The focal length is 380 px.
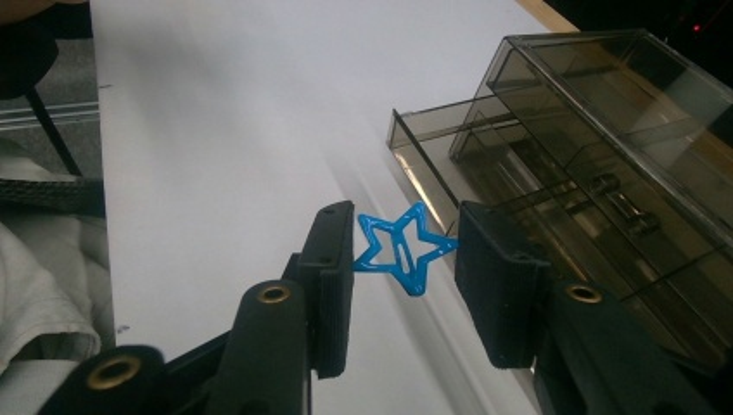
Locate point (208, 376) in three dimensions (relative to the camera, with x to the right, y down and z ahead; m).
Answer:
(-0.027, 0.029, 0.063)

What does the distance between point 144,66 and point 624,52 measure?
37.3 cm

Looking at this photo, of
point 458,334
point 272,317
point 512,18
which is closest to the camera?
point 272,317

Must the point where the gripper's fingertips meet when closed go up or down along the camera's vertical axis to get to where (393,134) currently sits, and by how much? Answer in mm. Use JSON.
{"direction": "up", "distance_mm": 53}

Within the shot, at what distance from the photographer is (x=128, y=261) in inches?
8.23

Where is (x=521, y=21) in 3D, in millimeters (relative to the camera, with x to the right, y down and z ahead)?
(201, -241, 485)

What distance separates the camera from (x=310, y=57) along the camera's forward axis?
0.357m

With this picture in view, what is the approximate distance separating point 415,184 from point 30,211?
0.308m

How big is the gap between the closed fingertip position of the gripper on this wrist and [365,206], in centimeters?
15.0

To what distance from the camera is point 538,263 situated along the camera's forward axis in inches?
2.74

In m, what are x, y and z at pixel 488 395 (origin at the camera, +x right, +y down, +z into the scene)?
(0.065, 0.100, 0.200)

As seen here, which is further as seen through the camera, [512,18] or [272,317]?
[512,18]

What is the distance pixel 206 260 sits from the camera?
8.57 inches

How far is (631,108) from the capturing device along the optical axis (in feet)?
0.894

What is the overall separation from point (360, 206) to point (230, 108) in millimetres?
134

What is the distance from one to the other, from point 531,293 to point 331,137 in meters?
0.244

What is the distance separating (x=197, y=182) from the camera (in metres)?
0.249

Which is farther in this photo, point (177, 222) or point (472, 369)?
point (177, 222)

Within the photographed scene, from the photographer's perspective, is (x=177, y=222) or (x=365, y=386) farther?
(x=177, y=222)

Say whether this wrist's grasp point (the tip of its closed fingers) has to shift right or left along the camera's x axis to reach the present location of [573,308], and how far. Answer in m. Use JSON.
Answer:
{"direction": "right", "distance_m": 0.026}

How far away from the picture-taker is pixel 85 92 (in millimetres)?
1236

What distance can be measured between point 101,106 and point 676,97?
0.408 m

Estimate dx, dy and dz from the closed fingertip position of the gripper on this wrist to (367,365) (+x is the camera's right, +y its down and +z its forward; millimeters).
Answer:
(-8, 77, 86)

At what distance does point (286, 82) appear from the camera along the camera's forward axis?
329 millimetres

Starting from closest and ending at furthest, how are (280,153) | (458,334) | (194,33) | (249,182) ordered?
(458,334), (249,182), (280,153), (194,33)

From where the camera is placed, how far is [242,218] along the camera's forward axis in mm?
239

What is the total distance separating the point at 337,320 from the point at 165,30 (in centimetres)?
37.4
